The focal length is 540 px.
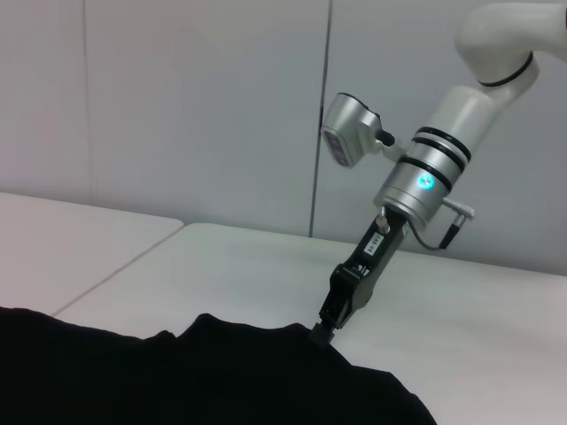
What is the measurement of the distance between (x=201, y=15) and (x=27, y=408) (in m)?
0.572

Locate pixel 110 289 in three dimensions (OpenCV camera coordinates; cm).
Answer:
(-18.8, 8.2, 60.9)

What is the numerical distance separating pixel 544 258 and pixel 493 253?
68 millimetres

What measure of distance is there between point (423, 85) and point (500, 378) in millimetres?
407

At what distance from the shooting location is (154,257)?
0.706 meters

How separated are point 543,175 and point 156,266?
52.8cm

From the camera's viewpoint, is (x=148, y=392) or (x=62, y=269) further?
(x=62, y=269)

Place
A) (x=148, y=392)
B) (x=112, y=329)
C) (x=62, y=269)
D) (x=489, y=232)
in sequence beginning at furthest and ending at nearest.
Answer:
(x=489, y=232) → (x=62, y=269) → (x=112, y=329) → (x=148, y=392)

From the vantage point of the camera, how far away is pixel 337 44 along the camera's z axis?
2.447ft

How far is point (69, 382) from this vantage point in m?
0.435

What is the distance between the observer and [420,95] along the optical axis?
74.2 centimetres

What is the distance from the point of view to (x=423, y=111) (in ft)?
2.448

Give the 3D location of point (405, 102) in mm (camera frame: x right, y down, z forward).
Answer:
(176, -157, 748)

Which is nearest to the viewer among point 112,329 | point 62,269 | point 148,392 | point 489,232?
point 148,392

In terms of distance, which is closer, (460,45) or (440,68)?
(460,45)

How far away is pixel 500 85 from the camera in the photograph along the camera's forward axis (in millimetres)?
501

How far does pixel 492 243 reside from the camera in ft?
2.547

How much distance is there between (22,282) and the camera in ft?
1.988

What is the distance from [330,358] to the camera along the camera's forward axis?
479 mm

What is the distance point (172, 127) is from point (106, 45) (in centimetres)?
15.4

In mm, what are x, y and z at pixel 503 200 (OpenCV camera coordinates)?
(314, -21, 757)

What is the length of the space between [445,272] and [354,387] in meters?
0.332
